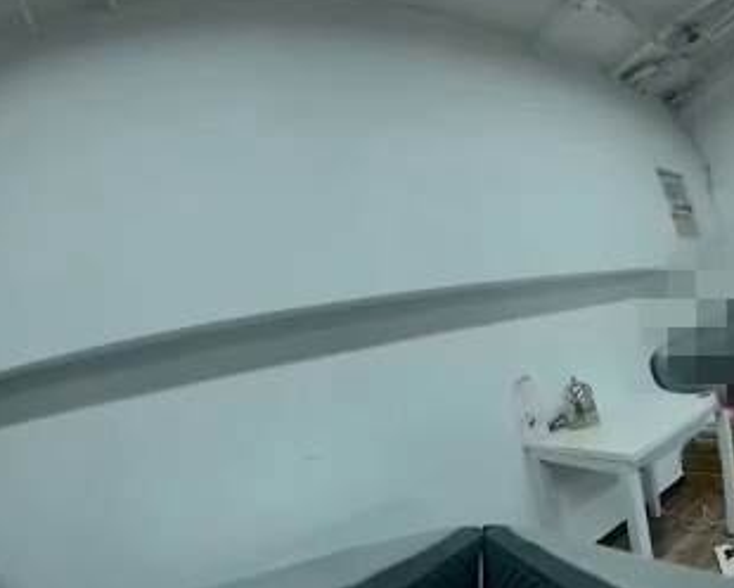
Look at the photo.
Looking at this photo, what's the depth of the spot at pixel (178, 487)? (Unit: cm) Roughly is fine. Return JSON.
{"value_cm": 107}
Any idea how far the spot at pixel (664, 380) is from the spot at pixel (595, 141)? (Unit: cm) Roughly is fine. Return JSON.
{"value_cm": 241}
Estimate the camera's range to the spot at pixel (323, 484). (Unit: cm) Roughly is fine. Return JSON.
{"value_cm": 114}
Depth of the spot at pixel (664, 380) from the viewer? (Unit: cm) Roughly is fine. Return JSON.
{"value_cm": 13}
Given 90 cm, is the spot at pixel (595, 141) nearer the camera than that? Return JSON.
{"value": false}
